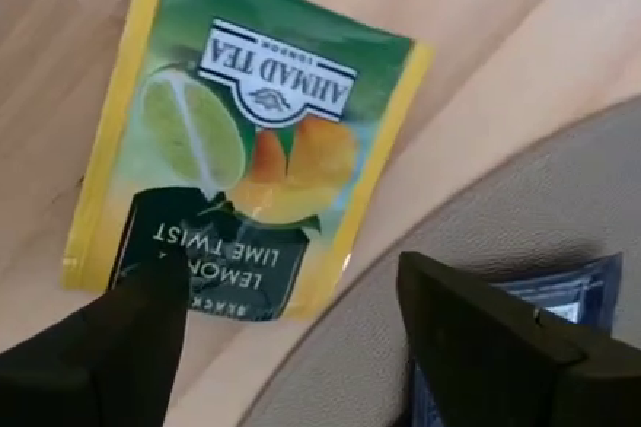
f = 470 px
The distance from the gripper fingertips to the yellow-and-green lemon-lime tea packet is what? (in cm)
3.8 cm
